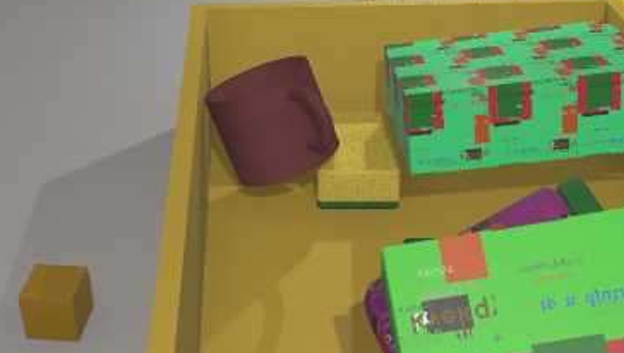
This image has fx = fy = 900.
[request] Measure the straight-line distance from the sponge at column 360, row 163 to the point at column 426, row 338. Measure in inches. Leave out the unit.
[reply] 14.5
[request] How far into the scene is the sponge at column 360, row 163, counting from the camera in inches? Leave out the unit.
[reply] 29.4
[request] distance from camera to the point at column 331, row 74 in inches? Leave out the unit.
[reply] 34.1
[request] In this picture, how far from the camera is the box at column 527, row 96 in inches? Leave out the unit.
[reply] 25.7
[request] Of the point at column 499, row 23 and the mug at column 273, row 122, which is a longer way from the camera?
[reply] point at column 499, row 23
